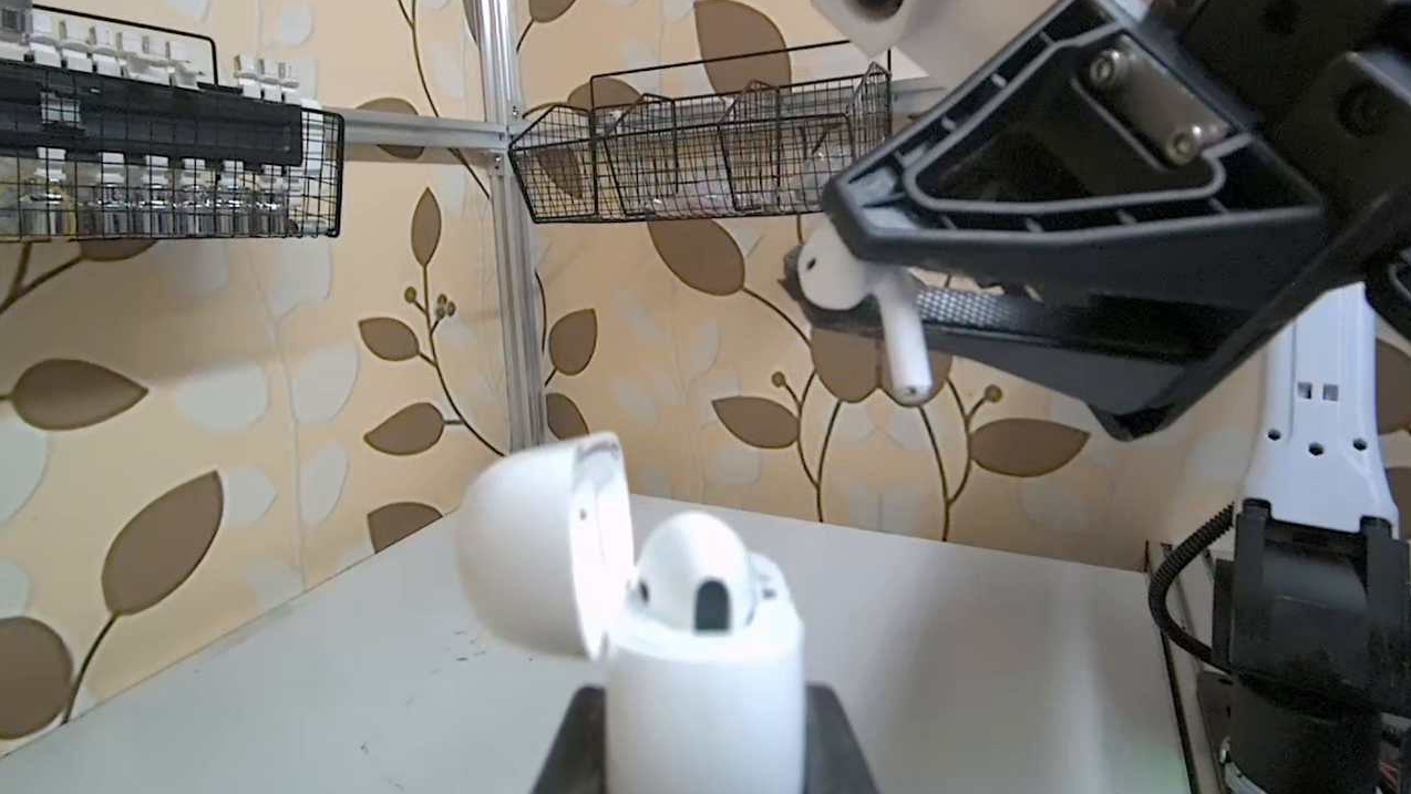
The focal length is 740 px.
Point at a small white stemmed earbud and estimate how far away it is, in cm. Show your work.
Pixel: (836, 282)
Edges: (812, 235), (928, 363)
Size in the image = sqrt((928 - 812)^2 + (363 - 235)^2) = 173 px
Physical size ≈ 2.9 cm
Depth = focal length * physical size / size in the image = 740 * 2.9 / 173 = 12.4 cm
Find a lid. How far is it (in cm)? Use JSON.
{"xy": [548, 513], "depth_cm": 8.4}
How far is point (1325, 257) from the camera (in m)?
0.125
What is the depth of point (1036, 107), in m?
0.155
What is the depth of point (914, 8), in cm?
19.6
